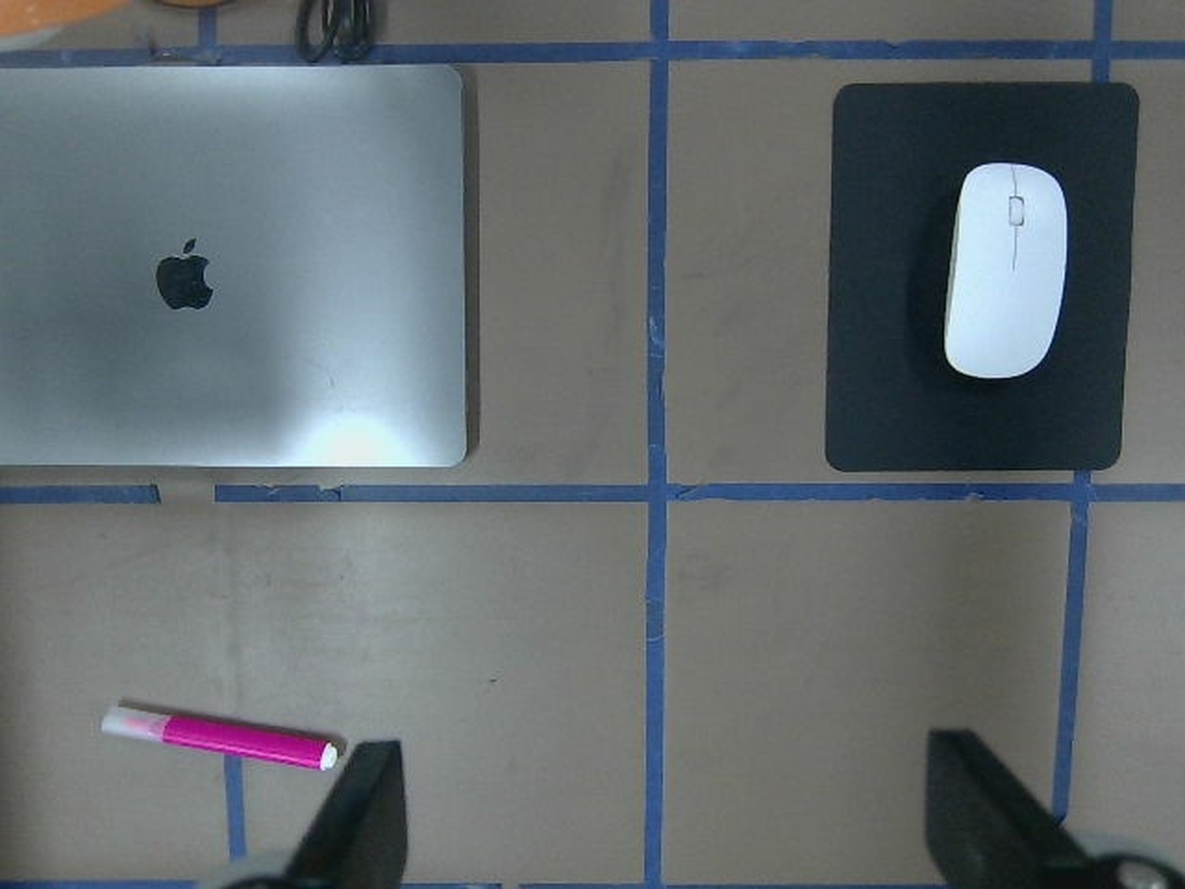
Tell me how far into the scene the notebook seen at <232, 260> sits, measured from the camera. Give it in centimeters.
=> 46.1
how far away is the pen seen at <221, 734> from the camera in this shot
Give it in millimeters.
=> 490
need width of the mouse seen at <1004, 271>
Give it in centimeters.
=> 6.0
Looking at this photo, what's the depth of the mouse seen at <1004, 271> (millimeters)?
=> 439
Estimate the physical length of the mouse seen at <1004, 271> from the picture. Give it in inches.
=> 4.4
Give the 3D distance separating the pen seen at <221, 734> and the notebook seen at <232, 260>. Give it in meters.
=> 0.266
